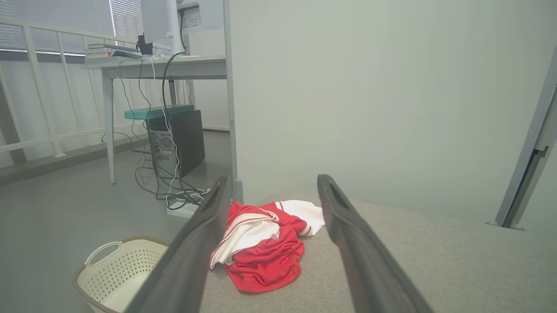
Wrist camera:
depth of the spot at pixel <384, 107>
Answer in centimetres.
69.4 centimetres
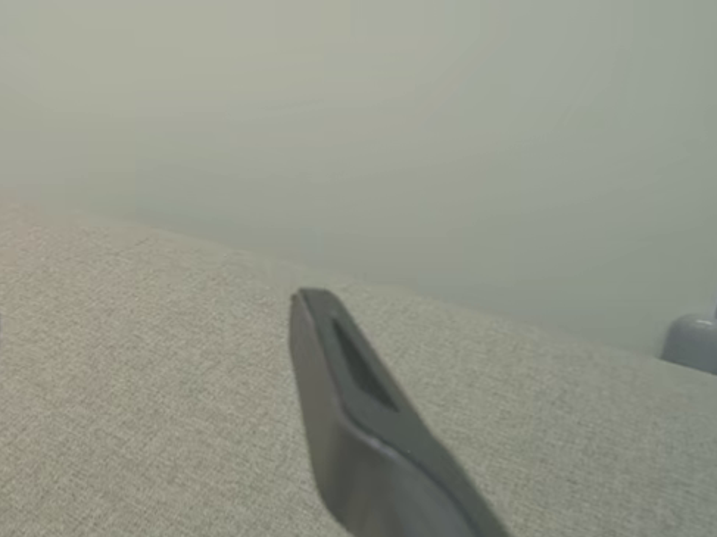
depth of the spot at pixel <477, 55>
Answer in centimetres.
63.1 centimetres
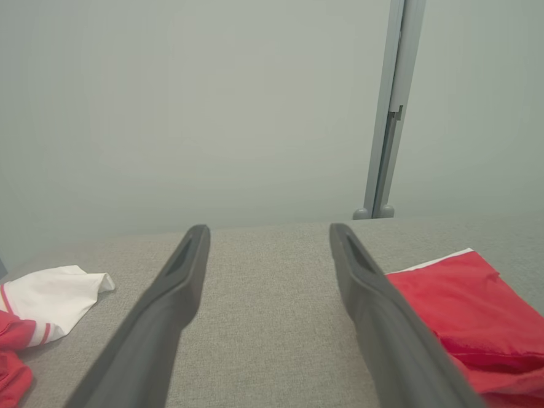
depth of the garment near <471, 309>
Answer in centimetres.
25.0 centimetres
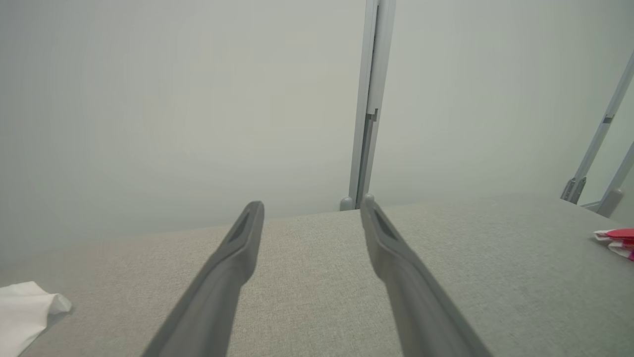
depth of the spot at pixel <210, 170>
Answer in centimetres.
60.8 centimetres
